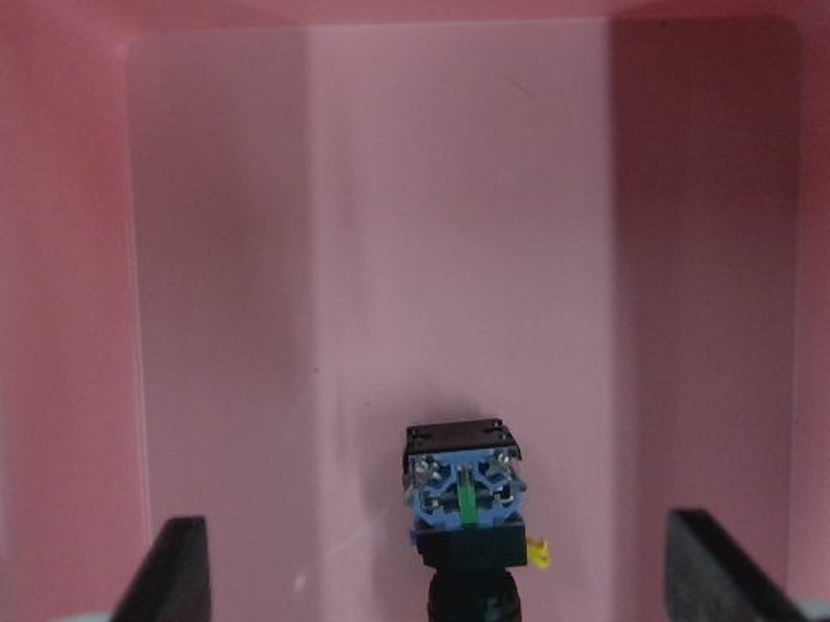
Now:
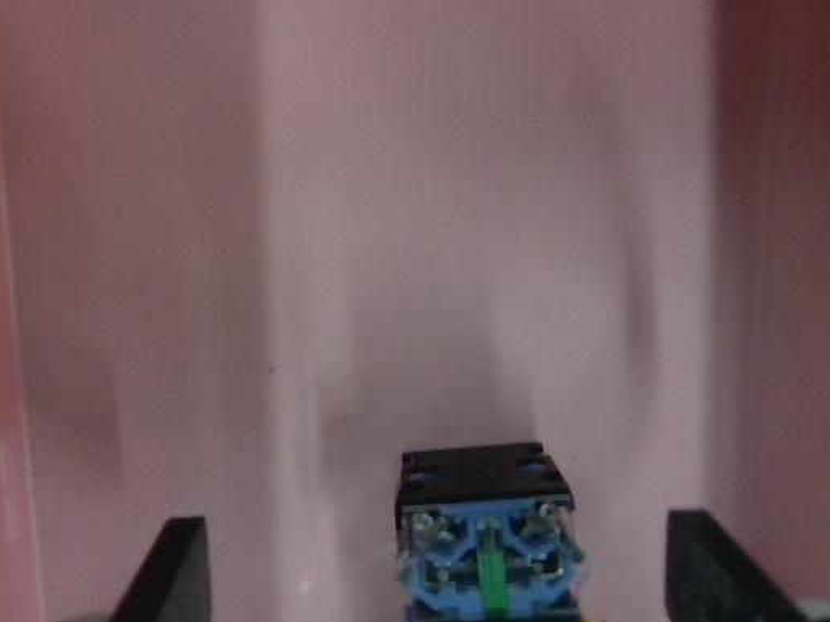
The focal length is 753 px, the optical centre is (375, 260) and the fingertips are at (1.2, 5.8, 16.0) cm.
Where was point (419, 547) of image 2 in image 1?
[419, 483]
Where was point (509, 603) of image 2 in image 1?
[478, 519]
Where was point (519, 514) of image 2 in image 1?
[484, 460]
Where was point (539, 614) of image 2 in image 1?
[497, 526]
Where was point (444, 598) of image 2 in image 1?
[436, 516]
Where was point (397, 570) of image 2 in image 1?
[405, 499]
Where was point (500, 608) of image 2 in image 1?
[472, 522]
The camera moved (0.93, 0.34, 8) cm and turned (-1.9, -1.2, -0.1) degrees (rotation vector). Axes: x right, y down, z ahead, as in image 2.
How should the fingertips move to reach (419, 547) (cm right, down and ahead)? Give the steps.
Match in image 1: (419, 483)
Lens distortion: small
Without the rotation = (419, 483) rotated by (1.9, 1.2, 0.1) degrees = (434, 456)
Parallax in y = 456 − 547 = -91 px
Pixels from centre = 456 − 260 = 196 px
Depth = (focal length × move down − pixels from centre × move ahead) / parallax = (753 × 0.34 − 196 × 8) / (-91) = (256.02 − 1568) / (-91) = -1311.98 / (-91) = 14.4 cm
Right of the camera = (x − centre x) × depth / focal length = (419 − 375) × 14.4 / 753 = 0.8 cm
Down from the camera = (y − centre y) × depth / focal length = (547 − 260) × 14.4 / 753 = 5.5 cm
From the fingertips = (right, down, depth) − fingertips = (0.8, 5.5, 14.4) − (1.2, 5.8, 16.0) = (-0.4, -0.3, -1.6) cm
If I closed now, would that point be between the fingertips? yes
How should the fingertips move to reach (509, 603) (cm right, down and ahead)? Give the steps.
Match in image 1: (478, 519)
Lens distortion: small
Without the rotation = (478, 519) rotated by (1.9, 1.2, 0.1) degrees = (492, 492)
Parallax in y = 492 − 603 = -111 px
Pixels from centre = 492 − 260 = 232 px
Depth = (focal length × move down − pixels from centre × move ahead) / parallax = (753 × 0.34 − 232 × 8) / (-111) = (256.02 − 1856) / (-111) = -1599.98 / (-111) = 14.4 cm
Right of the camera = (x − centre x) × depth / focal length = (509 − 375) × 14.4 / 753 = 2.6 cm
Down from the camera = (y − centre y) × depth / focal length = (603 − 260) × 14.4 / 753 = 6.6 cm
From the fingertips = (right, down, depth) − fingertips = (2.6, 6.6, 14.4) − (1.2, 5.8, 16.0) = (1.4, 0.8, -1.6) cm
If I closed now, would that point be between the fingertips? yes
